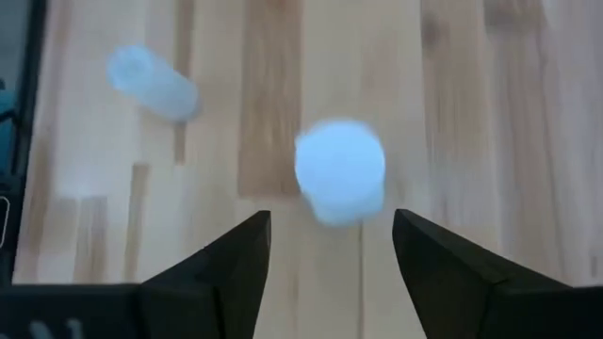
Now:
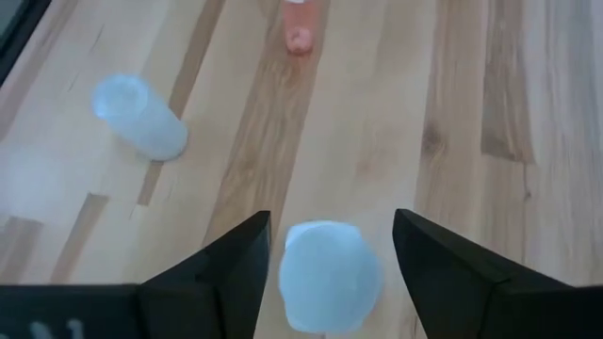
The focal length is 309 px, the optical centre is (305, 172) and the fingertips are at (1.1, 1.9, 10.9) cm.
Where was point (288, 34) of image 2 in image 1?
out of view
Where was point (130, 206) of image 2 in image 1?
[169, 171]
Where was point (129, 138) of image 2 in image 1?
[148, 106]
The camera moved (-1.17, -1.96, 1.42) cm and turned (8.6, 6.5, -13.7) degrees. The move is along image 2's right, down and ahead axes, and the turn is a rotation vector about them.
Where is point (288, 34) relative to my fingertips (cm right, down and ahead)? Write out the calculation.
In image 1: out of view, so can't triangulate
Depth by eye ≈ 23.9 cm
Right of the camera = (x - centre x) * depth / focal length = (288 - 305) * 23.9 / 309 = -1.3 cm
Down from the camera = (y - centre y) * depth / focal length = (34 - 172) * 23.9 / 309 = -10.7 cm
Offset = (right, down, depth) - fingertips = (-1.3, -10.7, 23.9) - (1.1, 1.9, 10.9) = (-2.4, -12.6, 13.0) cm
Is that point where the fingertips would close? no
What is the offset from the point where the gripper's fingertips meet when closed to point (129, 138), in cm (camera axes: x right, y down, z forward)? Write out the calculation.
In image 1: (148, 106)
Lens distortion: small
Corrected for the turn = (148, 106) rotated by (-8.6, -6.5, 13.7) degrees = (123, 110)
Disparity in y = 110 - 138 = -28 px
Pixels from centre = 110 - 172 = -62 px
Depth = (focal length * move down - pixels from centre * move ahead) / disparity = (309 * (-1.96) - (-62) * 1.42) / (-28) = (-605.64 - (-88.04)) / (-28) = -517.6 / (-28) = 18.5 cm
Right of the camera ≈ -10.7 cm
Down from the camera ≈ -2.0 cm
Offset = (right, down, depth) - fingertips = (-10.7, -2.0, 18.5) - (1.1, 1.9, 10.9) = (-11.8, -3.9, 7.6) cm
Is that point where the fingertips would close? no
